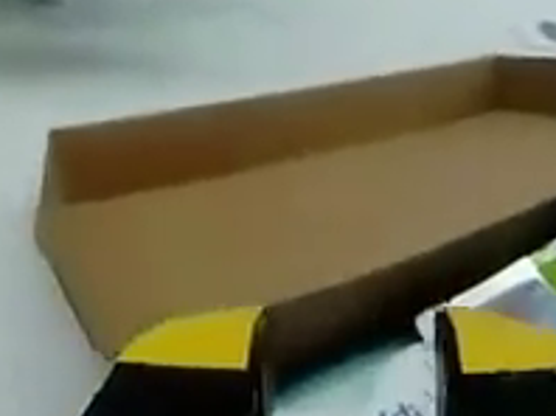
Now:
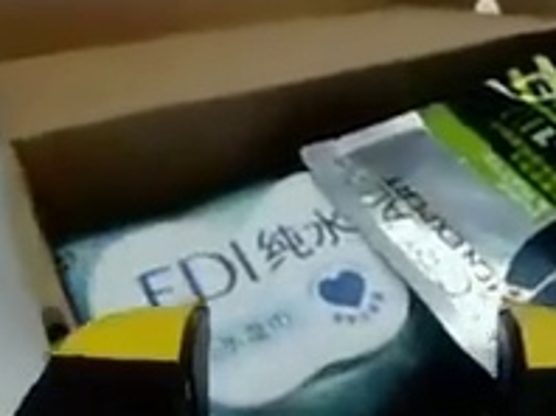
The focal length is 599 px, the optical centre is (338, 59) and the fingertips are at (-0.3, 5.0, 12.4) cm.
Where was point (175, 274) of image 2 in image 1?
out of view
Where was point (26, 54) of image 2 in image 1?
[109, 194]
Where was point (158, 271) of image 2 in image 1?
out of view
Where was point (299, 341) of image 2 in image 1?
out of view
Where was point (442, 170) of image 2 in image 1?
[555, 321]
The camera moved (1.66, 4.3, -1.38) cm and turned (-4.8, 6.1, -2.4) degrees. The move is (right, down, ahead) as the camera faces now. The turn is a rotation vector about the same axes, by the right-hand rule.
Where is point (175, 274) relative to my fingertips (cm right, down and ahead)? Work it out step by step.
In image 1: out of view, so can't triangulate
Estimated depth: about 17.5 cm
Right of the camera: about -5.1 cm
Down from the camera: about 6.7 cm
Offset = (right, down, depth) - fingertips = (-5.1, 6.7, 17.5) - (-0.3, 5.0, 12.4) = (-4.8, 1.7, 5.1) cm
Between the fingers? no
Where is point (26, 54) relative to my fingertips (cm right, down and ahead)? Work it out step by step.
In image 1: (109, 194)
Lens distortion: too large to triangulate
Estimated depth: about 29.0 cm
Right of the camera: about -16.7 cm
Down from the camera: about -0.3 cm
Offset = (right, down, depth) - fingertips = (-16.7, -0.3, 29.0) - (-0.3, 5.0, 12.4) = (-16.4, -5.3, 16.6) cm
Between the fingers? no
